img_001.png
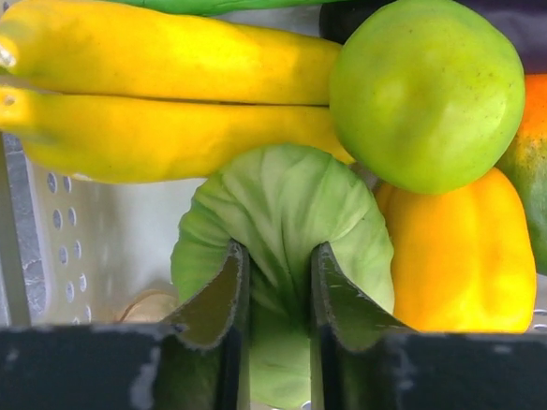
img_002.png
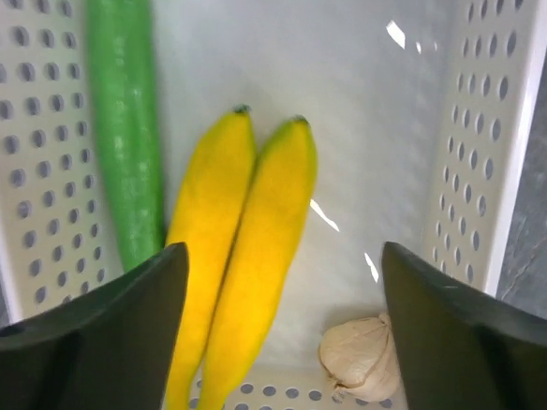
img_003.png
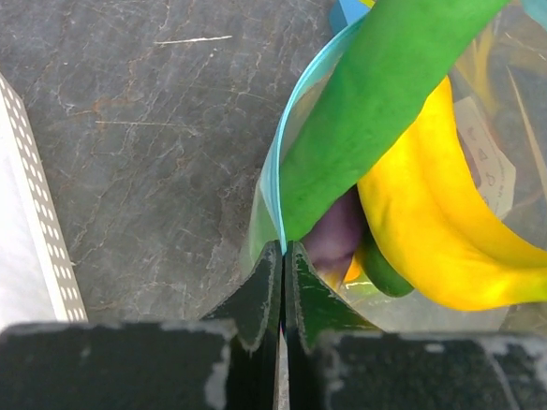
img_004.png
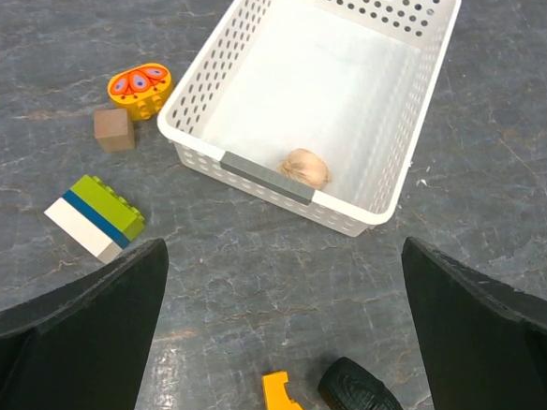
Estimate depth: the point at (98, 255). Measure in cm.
34.5
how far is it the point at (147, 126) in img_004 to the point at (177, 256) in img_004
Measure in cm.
14.4
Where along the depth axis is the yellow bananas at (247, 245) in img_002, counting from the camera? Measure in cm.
19.6
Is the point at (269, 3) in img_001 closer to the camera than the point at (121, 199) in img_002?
Yep
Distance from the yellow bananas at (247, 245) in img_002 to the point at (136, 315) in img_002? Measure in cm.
10.0
